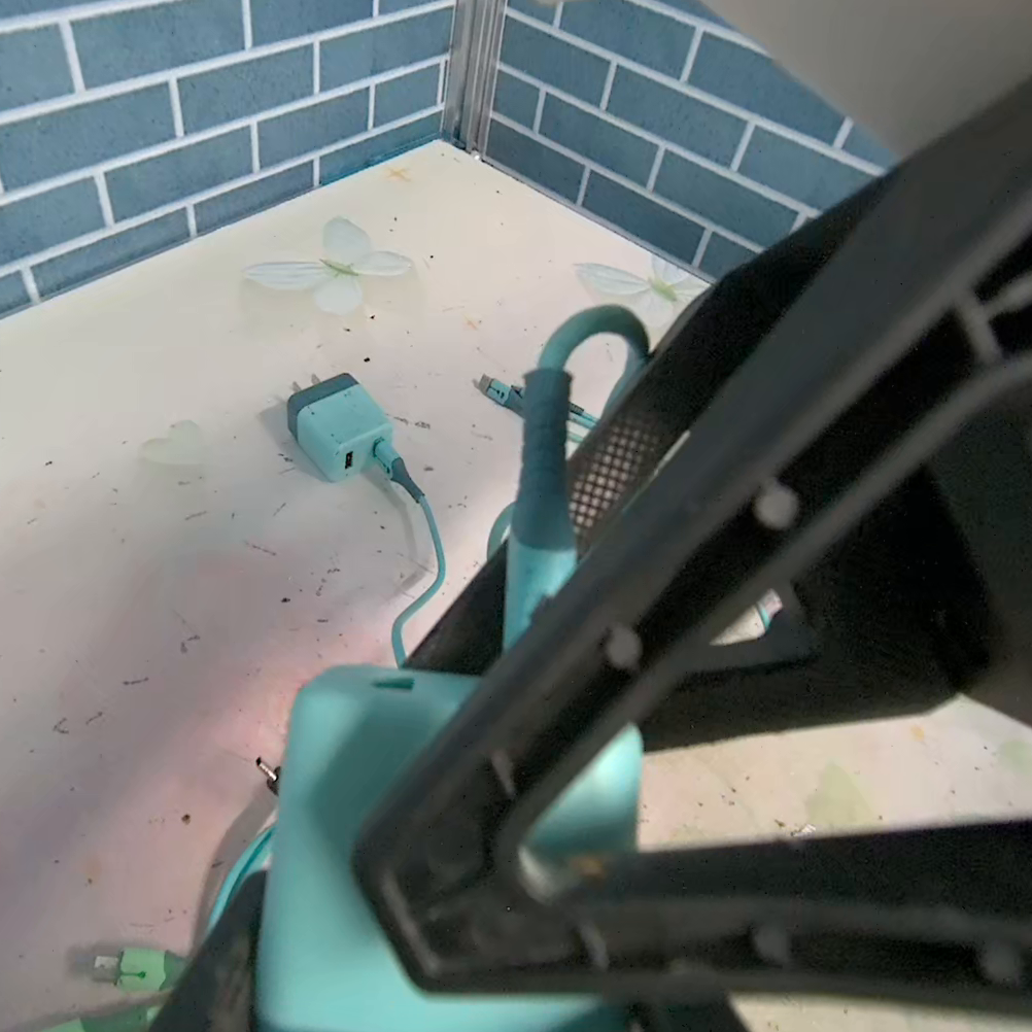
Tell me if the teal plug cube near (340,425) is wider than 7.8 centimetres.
No.

